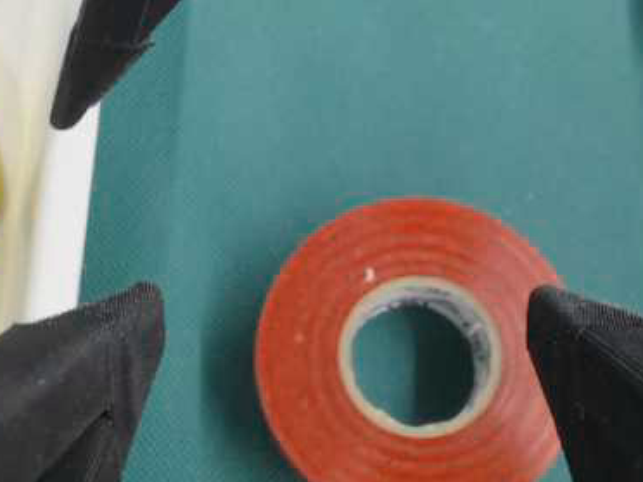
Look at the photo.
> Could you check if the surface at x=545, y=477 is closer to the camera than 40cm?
yes
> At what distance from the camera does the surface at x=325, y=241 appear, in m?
0.251m
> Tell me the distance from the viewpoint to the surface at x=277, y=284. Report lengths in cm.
24.7cm
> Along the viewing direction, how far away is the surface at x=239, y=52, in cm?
28.4cm
